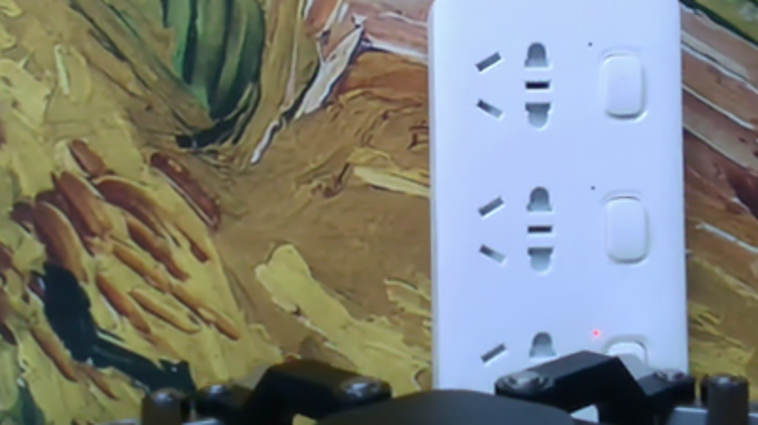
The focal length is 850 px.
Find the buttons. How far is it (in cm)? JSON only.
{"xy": [622, 87], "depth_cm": 24.5}
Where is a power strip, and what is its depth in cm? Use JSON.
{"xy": [556, 172], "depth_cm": 24.3}
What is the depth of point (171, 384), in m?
0.260
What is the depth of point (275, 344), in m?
0.263
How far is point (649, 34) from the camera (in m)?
0.246
